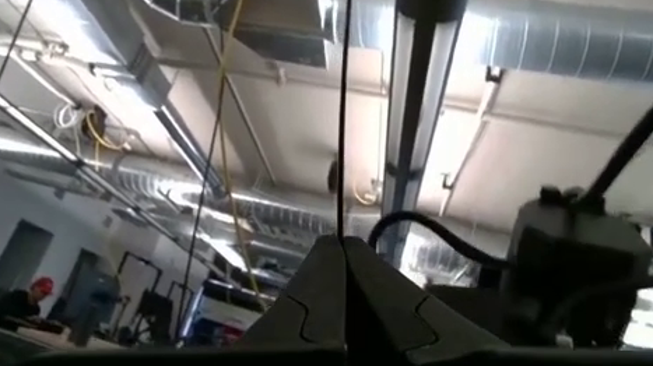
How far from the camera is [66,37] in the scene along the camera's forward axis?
2.912 meters

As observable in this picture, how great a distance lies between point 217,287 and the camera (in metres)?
4.732

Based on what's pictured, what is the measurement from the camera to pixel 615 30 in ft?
5.951

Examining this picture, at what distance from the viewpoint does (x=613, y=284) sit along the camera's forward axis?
232 mm

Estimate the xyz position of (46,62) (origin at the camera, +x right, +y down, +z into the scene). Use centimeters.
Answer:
(-209.9, -90.8, 325.5)

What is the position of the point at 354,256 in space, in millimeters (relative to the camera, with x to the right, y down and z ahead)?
(6, 15, 93)

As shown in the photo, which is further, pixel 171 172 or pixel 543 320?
pixel 171 172

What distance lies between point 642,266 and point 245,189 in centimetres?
445.9

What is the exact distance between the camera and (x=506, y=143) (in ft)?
11.002

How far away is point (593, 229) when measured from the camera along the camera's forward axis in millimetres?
245

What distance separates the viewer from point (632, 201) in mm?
3522

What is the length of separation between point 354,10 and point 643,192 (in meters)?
2.705

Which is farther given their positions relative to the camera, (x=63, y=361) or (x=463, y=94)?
(x=463, y=94)

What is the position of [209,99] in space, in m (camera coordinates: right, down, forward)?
(-0.964, -0.681, 3.655)

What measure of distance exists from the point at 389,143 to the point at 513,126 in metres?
1.311

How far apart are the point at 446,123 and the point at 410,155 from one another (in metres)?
1.211

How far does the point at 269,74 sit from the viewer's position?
10.539 ft

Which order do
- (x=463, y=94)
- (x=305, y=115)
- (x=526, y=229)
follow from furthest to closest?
(x=305, y=115) → (x=463, y=94) → (x=526, y=229)

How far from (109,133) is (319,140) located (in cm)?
214.5

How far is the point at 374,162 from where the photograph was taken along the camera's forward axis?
148.14 inches

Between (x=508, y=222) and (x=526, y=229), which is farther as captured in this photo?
(x=508, y=222)

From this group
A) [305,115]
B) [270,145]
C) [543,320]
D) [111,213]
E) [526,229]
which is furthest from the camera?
[111,213]

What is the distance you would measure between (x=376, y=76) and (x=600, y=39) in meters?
1.350
